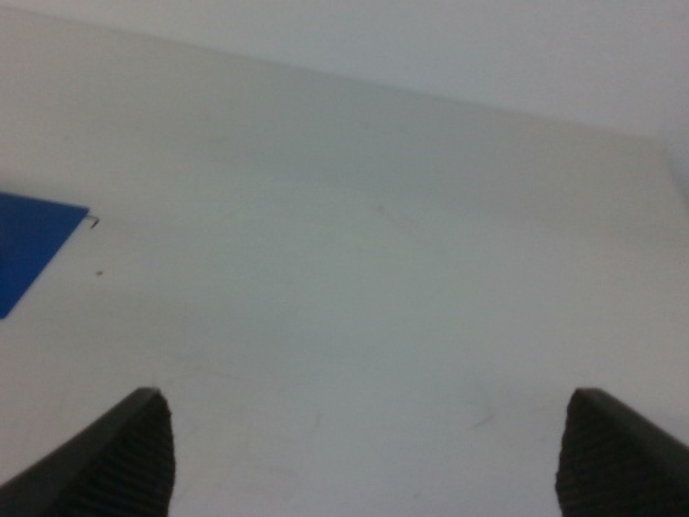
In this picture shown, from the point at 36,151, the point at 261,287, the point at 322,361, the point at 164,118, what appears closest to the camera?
the point at 322,361

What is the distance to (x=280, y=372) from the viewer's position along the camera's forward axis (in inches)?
11.94

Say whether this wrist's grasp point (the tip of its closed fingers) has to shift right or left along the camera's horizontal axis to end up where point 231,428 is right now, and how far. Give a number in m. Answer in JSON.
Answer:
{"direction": "left", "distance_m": 0.052}

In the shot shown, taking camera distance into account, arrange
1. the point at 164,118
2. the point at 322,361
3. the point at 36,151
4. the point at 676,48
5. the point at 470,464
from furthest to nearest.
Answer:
the point at 676,48 → the point at 164,118 → the point at 36,151 → the point at 322,361 → the point at 470,464

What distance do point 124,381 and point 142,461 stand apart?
20.2 centimetres

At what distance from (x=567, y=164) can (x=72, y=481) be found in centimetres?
51.9

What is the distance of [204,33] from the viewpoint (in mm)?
604

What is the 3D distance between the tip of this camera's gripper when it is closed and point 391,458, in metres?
0.163

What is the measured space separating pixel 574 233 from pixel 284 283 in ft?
0.699

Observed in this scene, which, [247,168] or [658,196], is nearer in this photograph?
[247,168]

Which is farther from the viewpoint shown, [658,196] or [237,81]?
[237,81]

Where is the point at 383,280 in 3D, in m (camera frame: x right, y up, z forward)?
(0.023, -0.013, 0.373)

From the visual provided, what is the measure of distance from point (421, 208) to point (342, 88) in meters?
0.205

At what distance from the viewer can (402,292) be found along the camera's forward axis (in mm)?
364

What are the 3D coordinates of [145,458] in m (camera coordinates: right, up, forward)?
(-0.031, -0.032, 0.102)

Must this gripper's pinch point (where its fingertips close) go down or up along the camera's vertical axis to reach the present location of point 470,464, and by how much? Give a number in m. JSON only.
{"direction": "down", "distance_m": 0.054}

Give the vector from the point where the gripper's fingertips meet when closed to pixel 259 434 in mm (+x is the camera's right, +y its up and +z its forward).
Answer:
(-40, -42, 155)

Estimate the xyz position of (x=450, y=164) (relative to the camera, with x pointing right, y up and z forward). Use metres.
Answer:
(0.081, 0.072, 0.501)

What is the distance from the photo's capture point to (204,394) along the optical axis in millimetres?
288

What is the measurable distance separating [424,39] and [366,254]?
277mm

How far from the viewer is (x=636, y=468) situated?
3.68 inches

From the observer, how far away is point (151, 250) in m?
0.362

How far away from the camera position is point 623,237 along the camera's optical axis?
0.453m

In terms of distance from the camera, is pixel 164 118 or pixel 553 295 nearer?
pixel 553 295

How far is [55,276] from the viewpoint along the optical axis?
0.335 m

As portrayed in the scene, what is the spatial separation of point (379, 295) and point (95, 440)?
27.3cm

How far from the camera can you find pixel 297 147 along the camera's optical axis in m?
0.484
